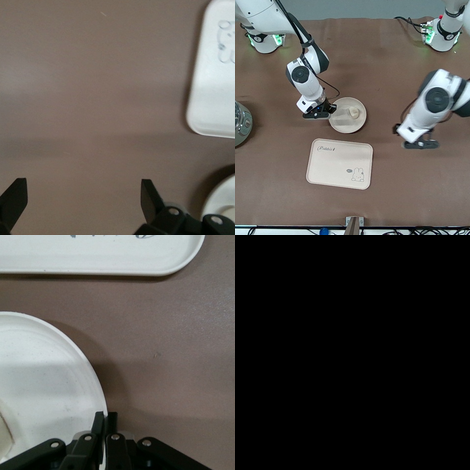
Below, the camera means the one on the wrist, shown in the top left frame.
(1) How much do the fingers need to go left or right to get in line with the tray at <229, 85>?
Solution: Right: 22.9 centimeters
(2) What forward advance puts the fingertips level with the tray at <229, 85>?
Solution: 16.2 centimeters
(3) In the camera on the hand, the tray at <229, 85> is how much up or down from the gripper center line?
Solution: Up: 10.0 centimeters
